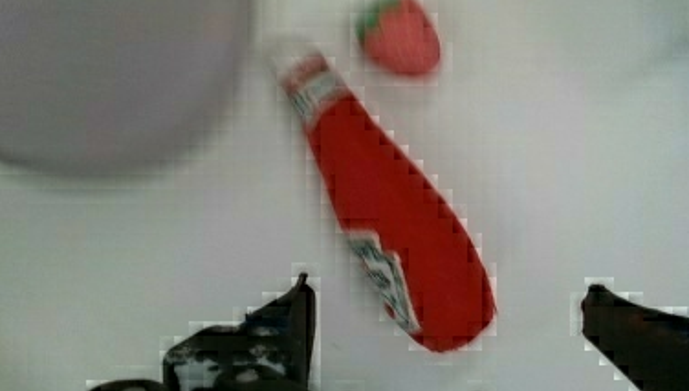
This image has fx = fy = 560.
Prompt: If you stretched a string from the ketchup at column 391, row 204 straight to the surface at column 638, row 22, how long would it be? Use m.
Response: 0.20 m.

